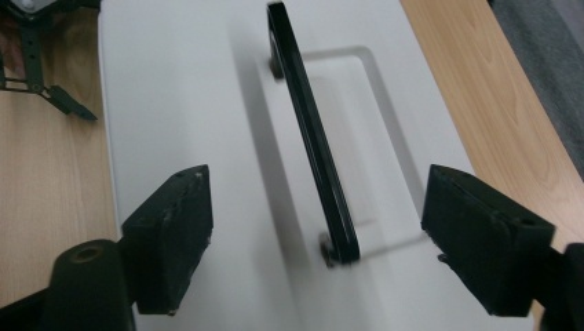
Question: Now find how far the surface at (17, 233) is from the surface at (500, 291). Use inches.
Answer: About 13 in

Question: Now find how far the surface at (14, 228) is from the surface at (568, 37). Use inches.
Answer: About 79 in

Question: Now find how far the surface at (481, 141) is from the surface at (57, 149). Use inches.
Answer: About 17 in

